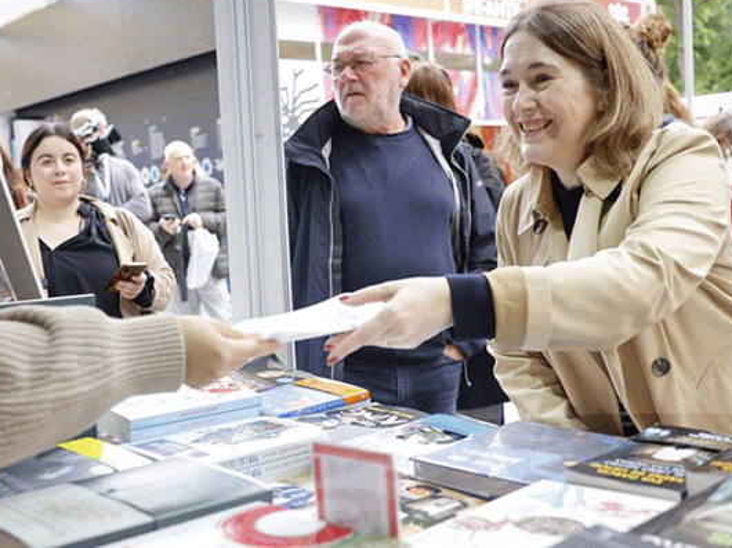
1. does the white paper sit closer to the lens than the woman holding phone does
yes
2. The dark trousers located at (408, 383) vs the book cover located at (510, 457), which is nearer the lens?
the book cover
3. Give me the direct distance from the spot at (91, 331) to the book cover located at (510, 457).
approx. 0.69 meters
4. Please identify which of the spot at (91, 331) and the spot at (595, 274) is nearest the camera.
the spot at (91, 331)
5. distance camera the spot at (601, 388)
approx. 2.13 meters
